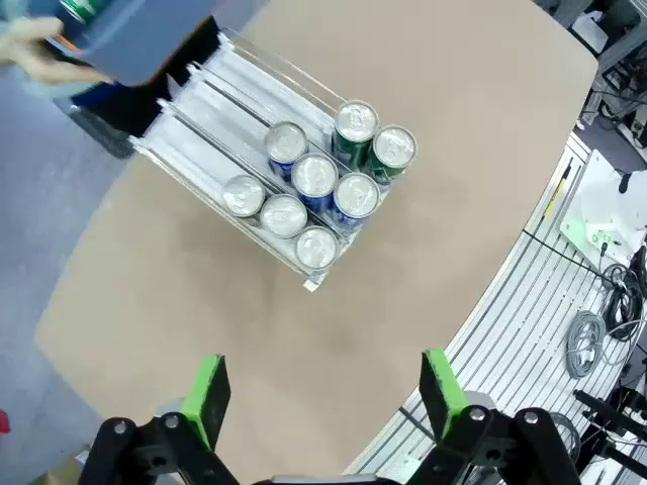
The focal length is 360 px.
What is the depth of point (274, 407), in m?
0.532
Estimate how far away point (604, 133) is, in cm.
144.0
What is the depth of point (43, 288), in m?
1.403
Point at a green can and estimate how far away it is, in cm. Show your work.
Position in the image: (356, 118)
Edges: (334, 126), (370, 140)
Size in pixels = √((370 − 334)² + (140 − 126)²) = 39 px
Physical size ≈ 4.5 cm
Depth = focal length × physical size ÷ size in pixels = 360 × 4.5 ÷ 39 = 41.5 cm
